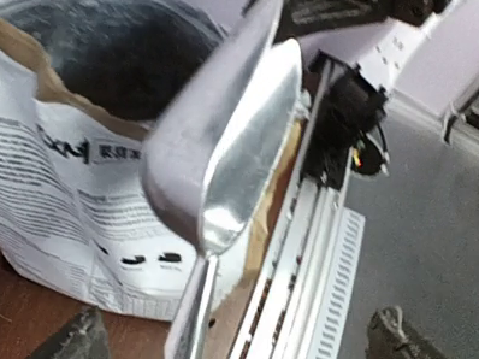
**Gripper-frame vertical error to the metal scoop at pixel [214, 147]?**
Up: 3.2cm

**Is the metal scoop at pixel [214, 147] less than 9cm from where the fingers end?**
Yes

